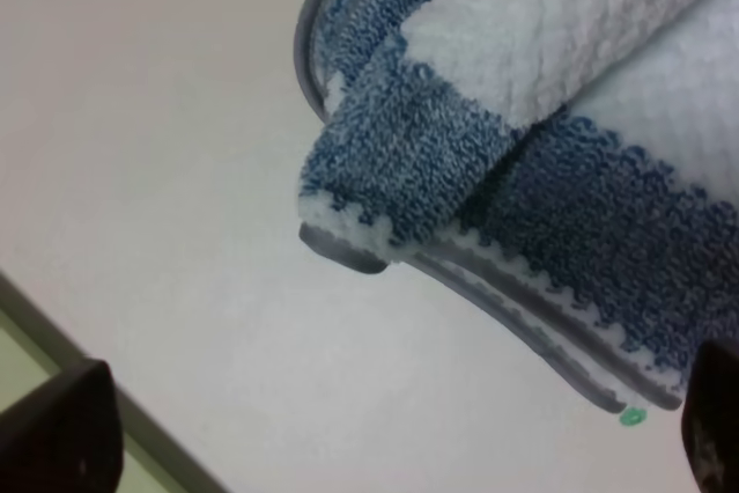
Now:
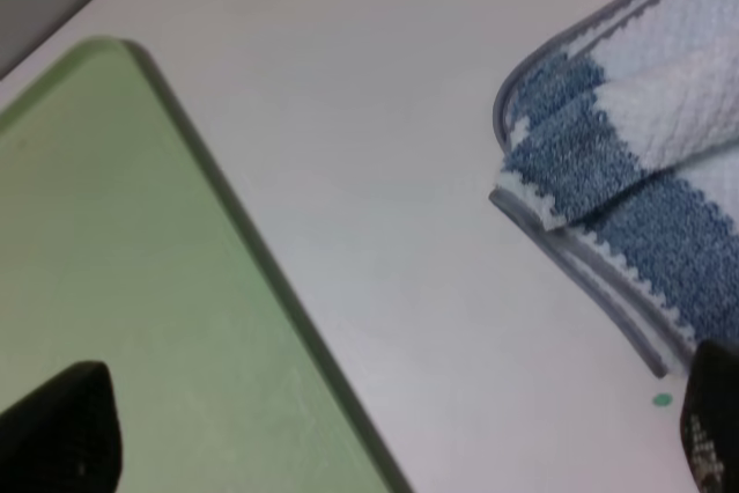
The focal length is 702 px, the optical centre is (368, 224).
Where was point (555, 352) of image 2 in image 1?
[473, 390]
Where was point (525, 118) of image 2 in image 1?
[337, 74]
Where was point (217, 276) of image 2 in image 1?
[20, 389]
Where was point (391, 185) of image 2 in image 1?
[196, 211]
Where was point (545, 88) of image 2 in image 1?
[353, 19]
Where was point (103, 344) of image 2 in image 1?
out of view
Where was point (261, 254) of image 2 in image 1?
[64, 346]
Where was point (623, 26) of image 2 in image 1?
out of view
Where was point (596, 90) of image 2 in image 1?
[404, 28]
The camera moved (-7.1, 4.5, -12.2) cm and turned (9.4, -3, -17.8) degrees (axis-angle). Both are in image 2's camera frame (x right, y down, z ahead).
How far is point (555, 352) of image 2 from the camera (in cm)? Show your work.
Match in image 1: (473, 390)
Lens distortion: small
Corrected for the turn = (473, 390) rotated by (-9.4, 3, 17.8) degrees = (439, 550)
Disparity in y = 550 - 352 = 198 px
Pixels from centre = 550 - 224 = 326 px
Depth = (focal length · move down - pixels from centre · move ahead) / disparity = (702 · 4.5 - 326 · (-12.2)) / 198 = (3159 - (-3977.2)) / 198 = 7136.2 / 198 = 36.0 cm
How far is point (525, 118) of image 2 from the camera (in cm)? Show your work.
Match in image 1: (337, 74)
Lens distortion: small
Corrected for the turn = (337, 74) rotated by (-9.4, 3, 17.8) degrees = (402, 193)
Disparity in x = 402 - 525 = -123 px
Pixels from centre = 402 - 368 = 34 px
Depth = (focal length · move right - pixels from centre · move ahead) / disparity = (702 · (-7.1) - 34 · (-12.2)) / (-123) = (-4984.2 - (-414.8)) / (-123) = -4569.4 / (-123) = 37.1 cm
